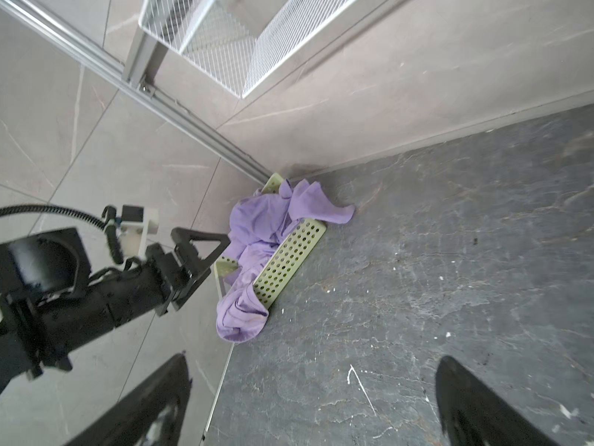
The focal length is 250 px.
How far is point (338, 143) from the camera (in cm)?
56.7
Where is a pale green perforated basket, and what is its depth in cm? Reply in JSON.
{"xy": [297, 245], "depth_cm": 52.6}
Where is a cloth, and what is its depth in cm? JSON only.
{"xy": [266, 216], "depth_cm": 54.3}
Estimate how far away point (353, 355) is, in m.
0.395
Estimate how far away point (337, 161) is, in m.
0.629
